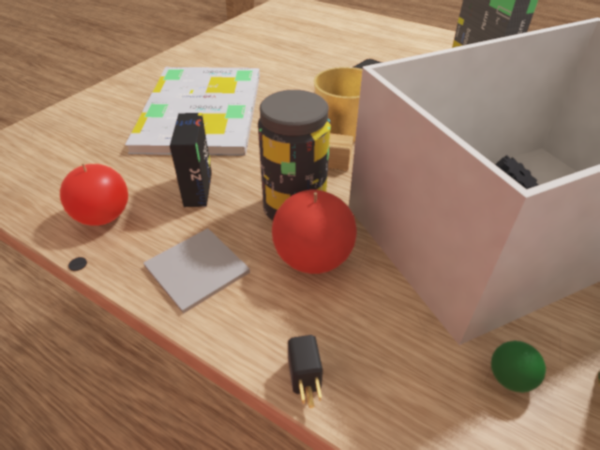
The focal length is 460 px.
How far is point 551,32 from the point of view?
0.48m

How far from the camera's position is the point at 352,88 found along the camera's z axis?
0.64 meters

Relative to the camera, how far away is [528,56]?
19.30 inches

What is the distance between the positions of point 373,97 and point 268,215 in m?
0.17

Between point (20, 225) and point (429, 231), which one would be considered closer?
point (429, 231)

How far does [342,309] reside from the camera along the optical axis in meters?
0.43

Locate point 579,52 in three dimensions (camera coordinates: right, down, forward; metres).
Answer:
(0.319, -0.197, 0.521)

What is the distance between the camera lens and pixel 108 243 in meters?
0.49

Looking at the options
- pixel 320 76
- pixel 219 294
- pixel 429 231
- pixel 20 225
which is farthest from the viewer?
pixel 320 76

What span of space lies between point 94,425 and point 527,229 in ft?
4.22

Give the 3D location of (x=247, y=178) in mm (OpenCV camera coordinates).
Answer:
(-66, -58, 570)

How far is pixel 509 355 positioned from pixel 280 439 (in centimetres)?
100.2

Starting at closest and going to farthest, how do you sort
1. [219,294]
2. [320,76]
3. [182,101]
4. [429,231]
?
[429,231]
[219,294]
[320,76]
[182,101]

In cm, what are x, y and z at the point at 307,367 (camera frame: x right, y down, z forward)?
(0.5, 10.8, 34.6)

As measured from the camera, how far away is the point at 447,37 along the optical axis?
2.943ft

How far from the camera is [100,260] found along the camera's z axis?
471 mm

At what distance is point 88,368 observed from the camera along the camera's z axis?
4.457 feet

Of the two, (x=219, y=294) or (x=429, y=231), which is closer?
(x=429, y=231)

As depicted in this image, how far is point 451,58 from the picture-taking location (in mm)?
446

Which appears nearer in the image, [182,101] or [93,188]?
[93,188]

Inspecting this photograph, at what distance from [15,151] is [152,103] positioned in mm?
192

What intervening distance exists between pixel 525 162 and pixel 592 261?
218mm

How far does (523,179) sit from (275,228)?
27.6 centimetres
